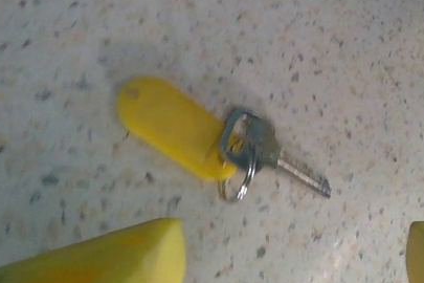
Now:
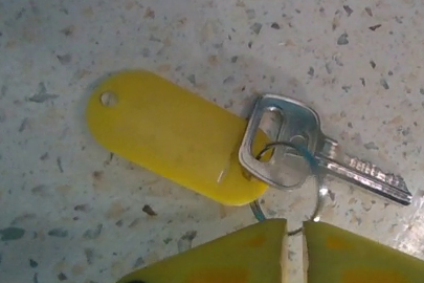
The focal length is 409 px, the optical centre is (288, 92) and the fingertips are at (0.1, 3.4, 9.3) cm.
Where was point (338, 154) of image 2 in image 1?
[285, 156]
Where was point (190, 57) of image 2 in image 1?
[190, 72]
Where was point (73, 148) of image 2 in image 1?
[101, 125]
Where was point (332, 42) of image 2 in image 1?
[288, 78]
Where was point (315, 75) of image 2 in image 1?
[274, 99]
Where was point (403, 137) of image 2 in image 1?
[330, 151]
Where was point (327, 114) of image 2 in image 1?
[279, 127]
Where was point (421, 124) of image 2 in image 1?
[343, 143]
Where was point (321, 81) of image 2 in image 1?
[278, 103]
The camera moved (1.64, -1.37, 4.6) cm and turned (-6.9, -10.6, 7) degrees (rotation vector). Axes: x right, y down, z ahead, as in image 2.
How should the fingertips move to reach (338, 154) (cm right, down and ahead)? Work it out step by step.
Same point in image 1: (285, 156)
Lens distortion: small
Without the rotation = (285, 156) rotated by (6.9, 10.6, -7) degrees = (366, 102)
Shift in y = 102 - 154 = -52 px
Pixels from centre = 102 - 92 = 10 px
Depth = (focal length * move down - pixels from centre * move ahead) / shift = (409 * (-1.37) - 10 * 4.6) / (-52) = (-560.33 - 46) / (-52) = -606.33 / (-52) = 11.7 cm
Right of the camera = (x - centre x) * depth / focal length = (338 - 288) * 11.7 / 409 = 1.4 cm
Down from the camera = (y - centre y) * depth / focal length = (154 - 92) * 11.7 / 409 = 1.8 cm
Offset = (right, down, depth) - fingertips = (1.4, 1.8, 11.7) - (0.1, 3.4, 9.3) = (1.3, -1.6, 2.4) cm
Between the fingers? no
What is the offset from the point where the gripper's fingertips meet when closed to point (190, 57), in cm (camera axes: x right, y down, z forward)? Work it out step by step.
Same point in image 1: (190, 72)
Lens distortion: small
Without the rotation = (190, 72) rotated by (6.9, 10.6, -7) degrees = (262, 31)
Shift in x = 262 - 190 = 72 px
Pixels from centre = 262 - 288 = -26 px
Depth = (focal length * move right - pixels from centre * move ahead) / shift = (409 * 1.64 - (-26) * 4.6) / 72 = (670.76 - (-119.6)) / 72 = 790.36 / 72 = 11.0 cm
Right of the camera = (x - centre x) * depth / focal length = (190 - 288) * 11.0 / 409 = -2.6 cm
Down from the camera = (y - centre y) * depth / focal length = (57 - 92) * 11.0 / 409 = -0.9 cm
Offset = (right, down, depth) - fingertips = (-2.6, -0.9, 11.0) - (0.1, 3.4, 9.3) = (-2.7, -4.3, 1.7) cm
Between the fingers? no
